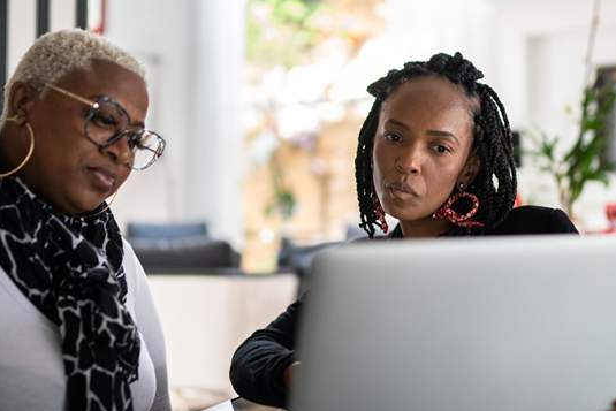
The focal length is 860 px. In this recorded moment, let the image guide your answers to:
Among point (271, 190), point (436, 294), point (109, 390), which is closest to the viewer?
point (436, 294)

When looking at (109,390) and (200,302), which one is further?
(200,302)

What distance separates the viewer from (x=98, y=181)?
1387mm

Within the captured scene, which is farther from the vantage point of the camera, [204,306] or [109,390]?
[204,306]

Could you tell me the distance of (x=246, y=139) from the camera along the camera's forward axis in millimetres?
8916

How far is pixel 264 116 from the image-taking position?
8.85m

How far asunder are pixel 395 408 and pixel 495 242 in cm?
18

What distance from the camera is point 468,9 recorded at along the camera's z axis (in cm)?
704

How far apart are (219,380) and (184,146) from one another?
3.81m

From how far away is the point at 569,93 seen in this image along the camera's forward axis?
6.82 meters

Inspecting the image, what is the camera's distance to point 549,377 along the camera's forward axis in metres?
0.85

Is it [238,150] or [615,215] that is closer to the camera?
[615,215]

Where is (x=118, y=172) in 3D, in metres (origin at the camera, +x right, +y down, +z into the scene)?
(-0.31, -0.05, 1.40)

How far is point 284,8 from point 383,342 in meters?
8.69

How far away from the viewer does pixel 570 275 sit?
807mm

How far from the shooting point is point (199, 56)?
7.92 m

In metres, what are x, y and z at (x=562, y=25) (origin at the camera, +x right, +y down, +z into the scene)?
(1.99, -1.41, 6.62)

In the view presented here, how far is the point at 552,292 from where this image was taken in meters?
0.80

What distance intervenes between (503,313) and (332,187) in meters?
7.96

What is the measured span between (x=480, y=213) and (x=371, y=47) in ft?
20.3

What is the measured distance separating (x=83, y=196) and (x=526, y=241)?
2.74 ft

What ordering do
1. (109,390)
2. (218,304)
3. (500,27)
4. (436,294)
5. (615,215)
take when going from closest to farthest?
(436,294)
(109,390)
(615,215)
(218,304)
(500,27)

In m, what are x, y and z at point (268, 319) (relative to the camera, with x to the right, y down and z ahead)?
(-0.20, 0.57, 4.39)
